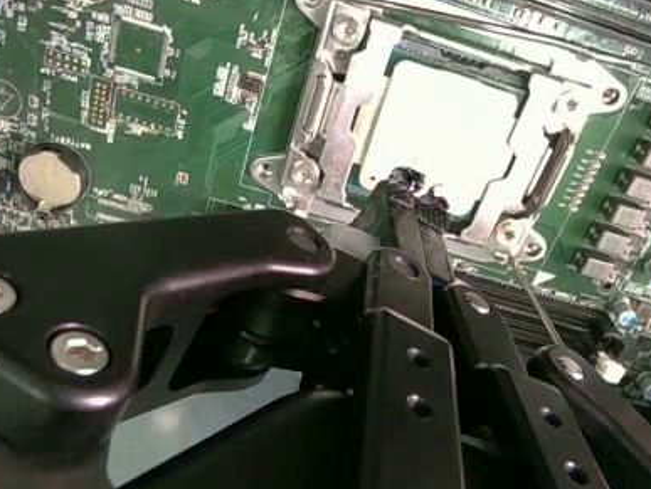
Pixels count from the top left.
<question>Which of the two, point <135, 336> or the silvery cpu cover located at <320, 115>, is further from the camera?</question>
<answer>the silvery cpu cover located at <320, 115></answer>
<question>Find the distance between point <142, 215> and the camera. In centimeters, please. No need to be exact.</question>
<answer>23 centimeters</answer>
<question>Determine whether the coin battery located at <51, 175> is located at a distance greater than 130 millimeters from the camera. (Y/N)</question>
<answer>Y</answer>
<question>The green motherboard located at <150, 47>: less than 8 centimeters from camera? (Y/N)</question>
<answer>N</answer>
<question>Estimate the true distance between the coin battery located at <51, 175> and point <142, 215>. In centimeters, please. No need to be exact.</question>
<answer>3 centimeters</answer>
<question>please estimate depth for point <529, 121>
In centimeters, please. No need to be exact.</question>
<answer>20 centimeters</answer>
